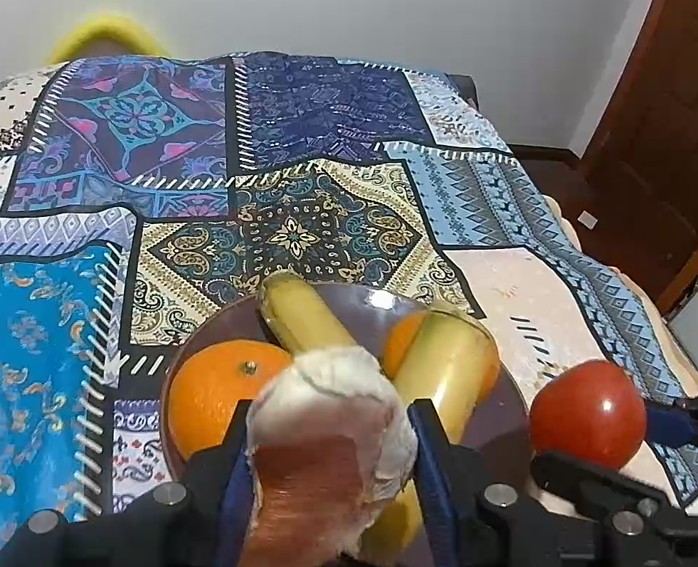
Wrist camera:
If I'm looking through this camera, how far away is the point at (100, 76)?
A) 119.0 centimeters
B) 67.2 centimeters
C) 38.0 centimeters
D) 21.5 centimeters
C) 38.0 centimeters
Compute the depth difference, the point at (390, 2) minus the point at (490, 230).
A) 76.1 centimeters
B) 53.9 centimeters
A) 76.1 centimeters
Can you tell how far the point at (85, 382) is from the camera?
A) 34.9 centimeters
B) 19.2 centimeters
B) 19.2 centimeters
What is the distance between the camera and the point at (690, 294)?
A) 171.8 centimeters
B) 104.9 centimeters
B) 104.9 centimeters
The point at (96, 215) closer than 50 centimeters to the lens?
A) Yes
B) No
A) Yes
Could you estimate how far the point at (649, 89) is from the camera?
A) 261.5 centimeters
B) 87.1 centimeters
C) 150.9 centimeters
C) 150.9 centimeters
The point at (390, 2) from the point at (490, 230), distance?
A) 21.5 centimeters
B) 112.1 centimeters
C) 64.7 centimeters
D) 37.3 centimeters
B) 112.1 centimeters
